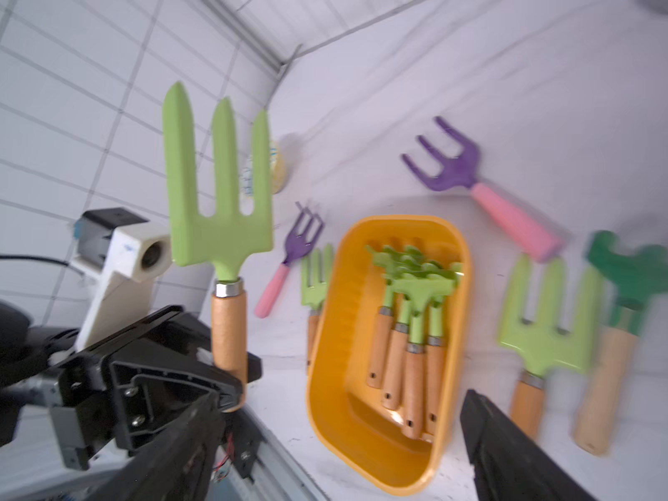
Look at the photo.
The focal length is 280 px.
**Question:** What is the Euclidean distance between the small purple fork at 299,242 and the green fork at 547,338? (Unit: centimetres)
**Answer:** 38.4

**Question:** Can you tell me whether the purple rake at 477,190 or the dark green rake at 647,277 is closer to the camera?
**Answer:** dark green rake

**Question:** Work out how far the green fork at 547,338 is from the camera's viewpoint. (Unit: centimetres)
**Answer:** 23.9

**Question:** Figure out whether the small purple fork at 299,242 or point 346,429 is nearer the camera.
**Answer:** point 346,429

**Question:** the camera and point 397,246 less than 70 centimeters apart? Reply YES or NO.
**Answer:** YES

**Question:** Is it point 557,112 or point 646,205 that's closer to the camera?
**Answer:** point 646,205

